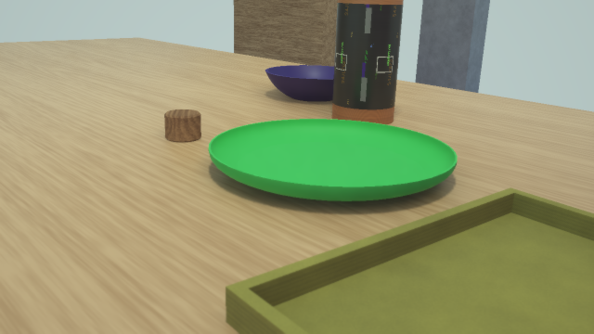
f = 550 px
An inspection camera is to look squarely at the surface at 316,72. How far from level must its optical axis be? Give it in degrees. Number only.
32
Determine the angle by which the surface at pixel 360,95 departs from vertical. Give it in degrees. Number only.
0
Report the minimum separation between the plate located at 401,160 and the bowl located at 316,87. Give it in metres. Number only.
0.130
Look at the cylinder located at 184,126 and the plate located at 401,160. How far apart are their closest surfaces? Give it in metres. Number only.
0.039
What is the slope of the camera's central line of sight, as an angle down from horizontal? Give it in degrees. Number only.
18
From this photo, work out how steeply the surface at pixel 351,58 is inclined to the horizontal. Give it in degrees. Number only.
90
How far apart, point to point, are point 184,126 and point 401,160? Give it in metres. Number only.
0.165
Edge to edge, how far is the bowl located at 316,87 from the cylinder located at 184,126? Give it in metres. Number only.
0.154
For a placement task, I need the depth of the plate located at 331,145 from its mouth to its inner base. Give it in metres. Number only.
0.014
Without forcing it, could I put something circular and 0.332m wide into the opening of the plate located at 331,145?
Nope.
